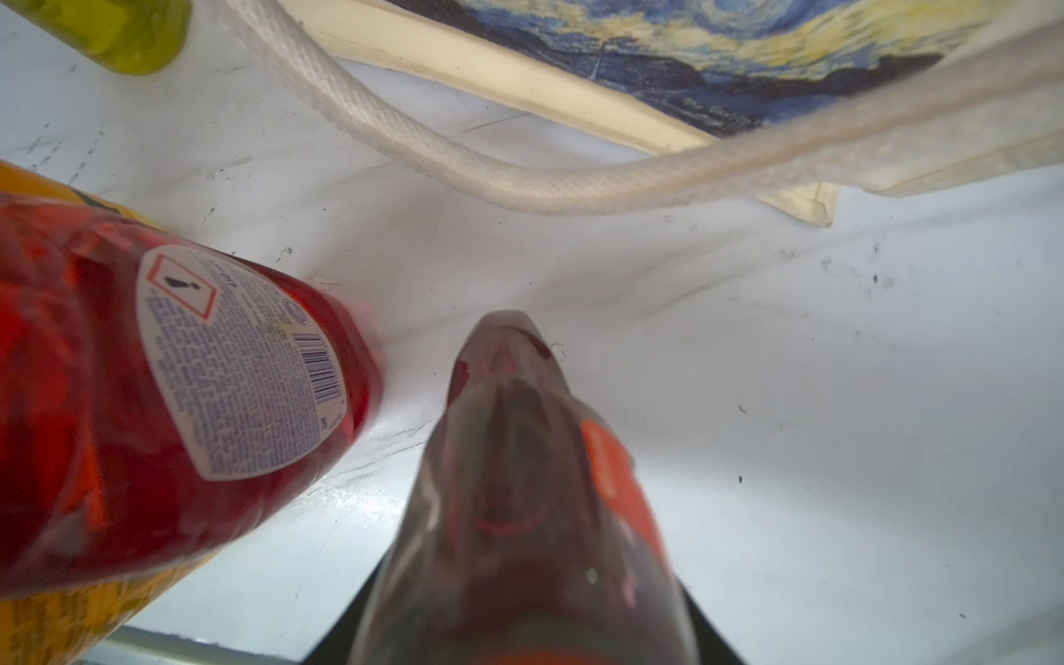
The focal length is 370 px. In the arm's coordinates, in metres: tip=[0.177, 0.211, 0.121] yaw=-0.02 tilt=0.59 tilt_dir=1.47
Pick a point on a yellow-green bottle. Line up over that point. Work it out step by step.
Yellow-green bottle: at (127, 33)
Spot straight below the gripper: (511, 443)
Error right in the picture ≈ -0.202 m
Error up in the picture ≈ 0.198 m
Picture right, in the arm's axes = (cos(yaw), sin(yaw)) = (cos(-0.02), sin(-0.02)) = (1.000, -0.020)
Picture up, in the arm's axes = (-sin(yaw), cos(yaw)) = (0.020, 1.000)
Move = error right × picture right + error up × picture up = -0.202 × (1.000, -0.020) + 0.198 × (0.020, 1.000) = (-0.198, 0.202) m
Target = tip + move = (0.177, 0.211) + (-0.198, 0.202) = (-0.021, 0.413) m
Distance to move = √((-0.198)² + 0.202²) = 0.283 m
Lined up to begin with (within 0.02 m)? 0.283 ≥ 0.02, so no
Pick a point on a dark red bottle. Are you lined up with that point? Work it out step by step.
Dark red bottle: at (190, 377)
Spot straight below the gripper: (511, 443)
Error right in the picture ≈ -0.081 m
Error up in the picture ≈ 0.035 m
Picture right, in the arm's axes = (cos(yaw), sin(yaw)) = (cos(-0.02), sin(-0.02)) = (1.000, -0.020)
Picture up, in the arm's axes = (-sin(yaw), cos(yaw)) = (0.020, 1.000)
Move = error right × picture right + error up × picture up = -0.081 × (1.000, -0.020) + 0.035 × (0.020, 1.000) = (-0.080, 0.037) m
Target = tip + move = (0.177, 0.211) + (-0.080, 0.037) = (0.097, 0.248) m
Distance to move = √((-0.080)² + 0.037²) = 0.088 m
Lined up (within 0.02 m)? 0.088 ≥ 0.02, so no
